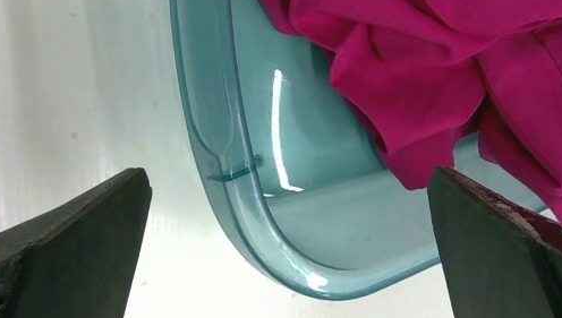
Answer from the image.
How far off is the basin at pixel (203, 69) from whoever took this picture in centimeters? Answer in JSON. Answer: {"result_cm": 19.2}
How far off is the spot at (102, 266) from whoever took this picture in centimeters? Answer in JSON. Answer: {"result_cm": 11.5}
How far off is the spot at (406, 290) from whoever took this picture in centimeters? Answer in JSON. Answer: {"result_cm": 38.8}
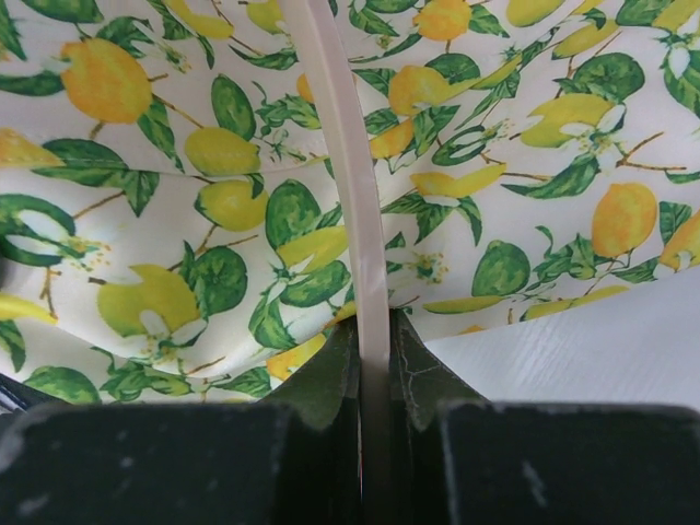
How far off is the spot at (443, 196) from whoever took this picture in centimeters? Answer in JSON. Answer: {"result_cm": 14.4}
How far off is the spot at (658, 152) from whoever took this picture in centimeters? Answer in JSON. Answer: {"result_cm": 14.3}
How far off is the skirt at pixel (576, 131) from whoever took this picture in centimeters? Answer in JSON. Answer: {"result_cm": 14.5}
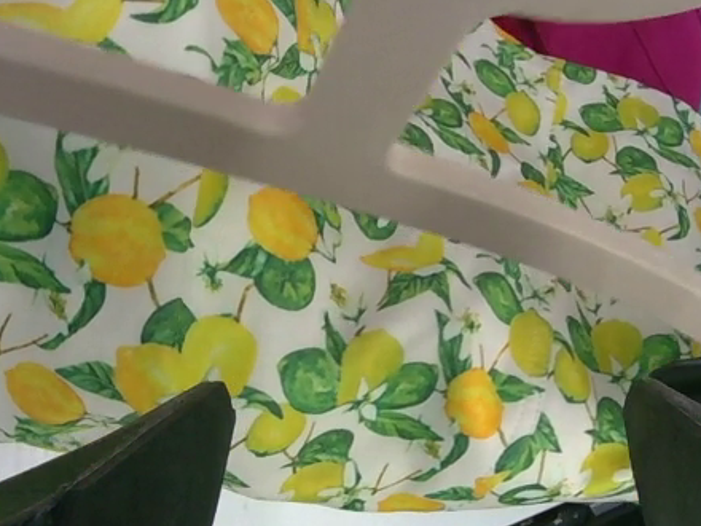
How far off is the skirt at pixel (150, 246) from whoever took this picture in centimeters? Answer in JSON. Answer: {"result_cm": 18.9}
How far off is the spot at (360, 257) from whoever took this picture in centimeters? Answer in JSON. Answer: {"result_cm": 21.9}
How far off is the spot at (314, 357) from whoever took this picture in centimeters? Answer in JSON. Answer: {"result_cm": 21.1}
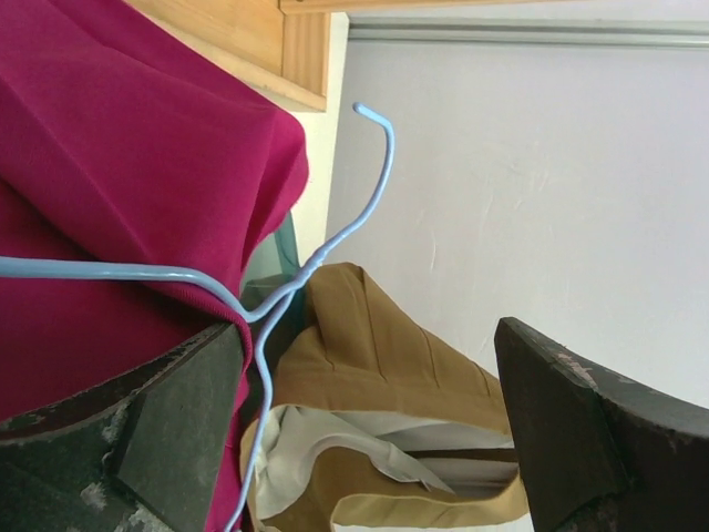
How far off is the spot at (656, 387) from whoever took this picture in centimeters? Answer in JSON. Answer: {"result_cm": 69.7}
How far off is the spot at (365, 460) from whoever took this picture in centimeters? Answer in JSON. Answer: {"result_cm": 35.3}
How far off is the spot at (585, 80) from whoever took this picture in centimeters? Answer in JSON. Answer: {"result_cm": 72.3}
